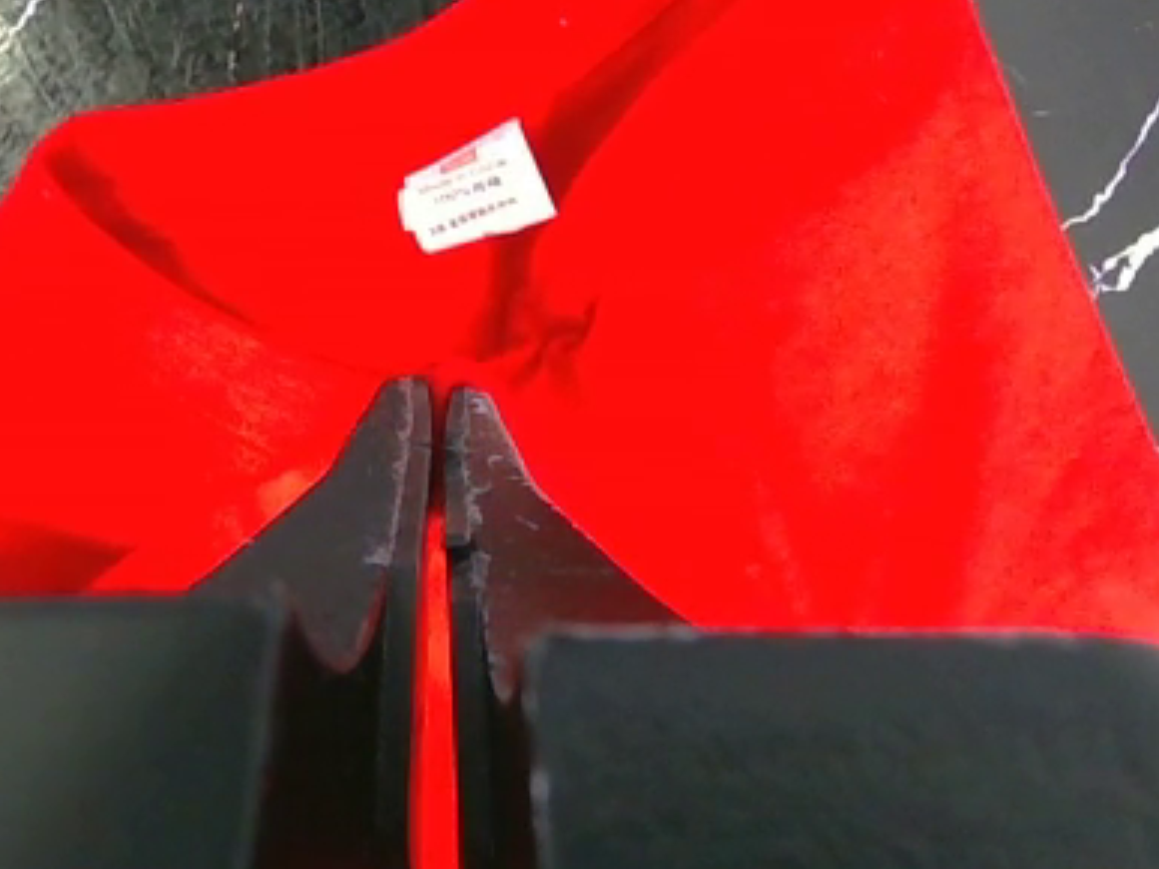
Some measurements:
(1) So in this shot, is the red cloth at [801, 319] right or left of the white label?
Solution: Right.
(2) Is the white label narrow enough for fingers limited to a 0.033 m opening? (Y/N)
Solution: Y.
